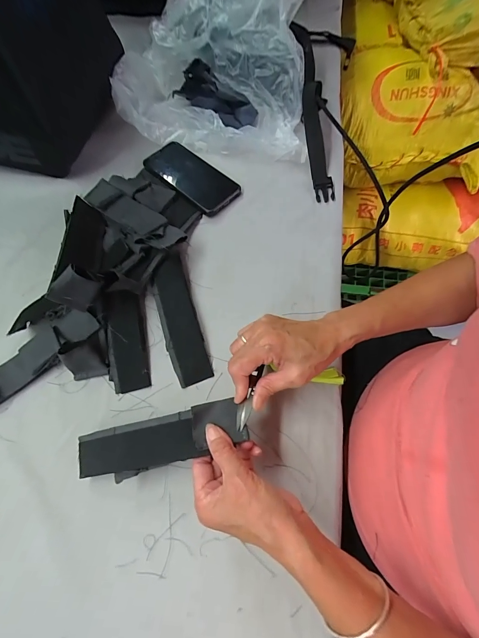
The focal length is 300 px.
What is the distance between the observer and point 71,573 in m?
0.31

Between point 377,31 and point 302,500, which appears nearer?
point 302,500

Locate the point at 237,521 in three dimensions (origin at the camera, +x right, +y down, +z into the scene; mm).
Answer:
(-1, 166, 245)

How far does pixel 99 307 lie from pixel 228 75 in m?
0.45

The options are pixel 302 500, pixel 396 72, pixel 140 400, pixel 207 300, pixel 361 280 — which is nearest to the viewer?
pixel 302 500

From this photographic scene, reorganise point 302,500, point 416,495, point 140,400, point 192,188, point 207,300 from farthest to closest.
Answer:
point 192,188 → point 207,300 → point 140,400 → point 302,500 → point 416,495

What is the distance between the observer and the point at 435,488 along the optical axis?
0.810ft

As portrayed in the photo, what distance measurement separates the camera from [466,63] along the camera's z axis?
2.159ft

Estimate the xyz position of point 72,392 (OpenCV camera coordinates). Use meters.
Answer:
(-0.214, 0.094, 0.383)

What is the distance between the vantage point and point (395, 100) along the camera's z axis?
2.264 feet

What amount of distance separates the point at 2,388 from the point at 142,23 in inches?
27.78

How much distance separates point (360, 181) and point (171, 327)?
0.74 meters

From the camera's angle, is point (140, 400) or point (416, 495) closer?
point (416, 495)

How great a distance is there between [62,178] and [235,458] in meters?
0.51

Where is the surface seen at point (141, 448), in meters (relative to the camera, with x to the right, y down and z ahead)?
(-0.102, 0.136, 0.314)

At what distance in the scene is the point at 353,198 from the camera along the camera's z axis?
877 millimetres

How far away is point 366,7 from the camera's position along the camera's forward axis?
2.434ft

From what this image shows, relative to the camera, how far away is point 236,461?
265 mm

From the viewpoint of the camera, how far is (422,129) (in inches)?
28.06

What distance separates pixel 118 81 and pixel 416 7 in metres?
0.66

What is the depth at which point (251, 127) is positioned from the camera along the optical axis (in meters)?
0.50

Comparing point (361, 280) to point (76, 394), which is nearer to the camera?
point (76, 394)

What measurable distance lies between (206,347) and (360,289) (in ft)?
2.85
